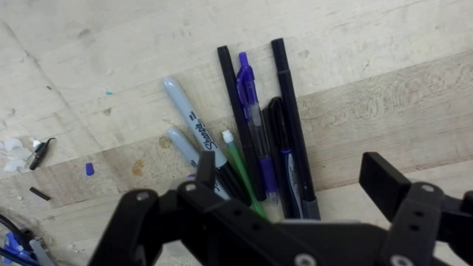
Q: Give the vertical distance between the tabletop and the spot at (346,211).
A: 0 millimeters.
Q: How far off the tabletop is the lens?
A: 213 millimeters.
